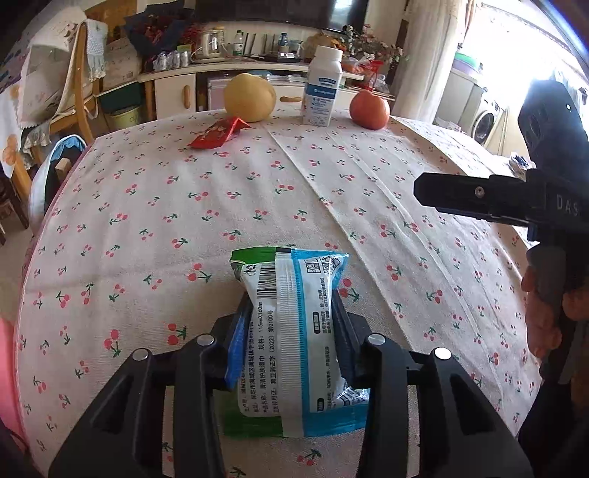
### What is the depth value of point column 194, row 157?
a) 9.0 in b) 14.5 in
a) 9.0 in

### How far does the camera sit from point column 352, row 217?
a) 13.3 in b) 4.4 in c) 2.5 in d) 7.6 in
d) 7.6 in

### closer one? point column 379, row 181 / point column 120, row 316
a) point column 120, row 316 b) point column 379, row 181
a) point column 120, row 316

